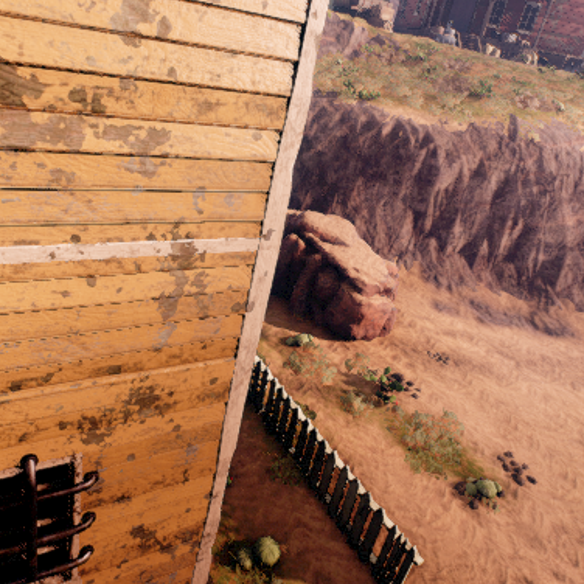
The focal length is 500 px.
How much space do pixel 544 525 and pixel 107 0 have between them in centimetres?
956

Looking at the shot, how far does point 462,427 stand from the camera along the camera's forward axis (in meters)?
10.3

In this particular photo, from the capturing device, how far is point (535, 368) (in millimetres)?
13150

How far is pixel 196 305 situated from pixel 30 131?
1.62 metres

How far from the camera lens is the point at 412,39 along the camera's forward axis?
2515 cm

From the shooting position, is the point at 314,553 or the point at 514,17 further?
the point at 514,17

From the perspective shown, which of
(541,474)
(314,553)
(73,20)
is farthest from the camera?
(541,474)

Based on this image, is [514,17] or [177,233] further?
[514,17]

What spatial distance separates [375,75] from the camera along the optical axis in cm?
2102

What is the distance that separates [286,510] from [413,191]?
40.1 feet

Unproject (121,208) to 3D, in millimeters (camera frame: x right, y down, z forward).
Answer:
(-1036, -509, 2899)

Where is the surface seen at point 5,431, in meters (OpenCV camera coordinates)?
(-1.93, 0.93, 3.26)

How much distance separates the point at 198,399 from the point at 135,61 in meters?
2.61

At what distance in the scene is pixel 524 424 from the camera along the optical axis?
1098cm

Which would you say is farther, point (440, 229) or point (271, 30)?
point (440, 229)

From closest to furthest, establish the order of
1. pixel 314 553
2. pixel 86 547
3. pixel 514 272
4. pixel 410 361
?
pixel 86 547 → pixel 314 553 → pixel 410 361 → pixel 514 272

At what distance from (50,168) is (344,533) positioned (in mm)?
6900

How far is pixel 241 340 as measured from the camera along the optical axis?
13.0 ft

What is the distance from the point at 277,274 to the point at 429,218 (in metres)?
6.59

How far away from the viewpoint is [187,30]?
2576 mm

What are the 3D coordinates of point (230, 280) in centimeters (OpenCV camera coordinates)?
(-46, -10, 362)

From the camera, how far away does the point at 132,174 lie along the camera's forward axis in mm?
2827

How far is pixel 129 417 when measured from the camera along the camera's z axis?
3763 millimetres
